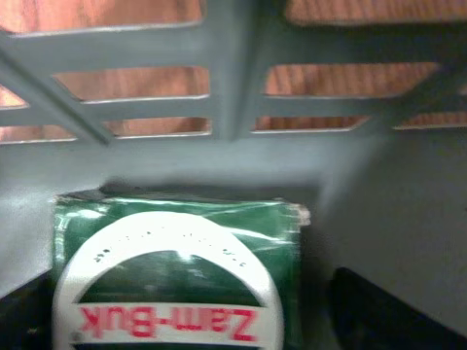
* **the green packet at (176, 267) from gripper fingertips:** 2.3 centimeters
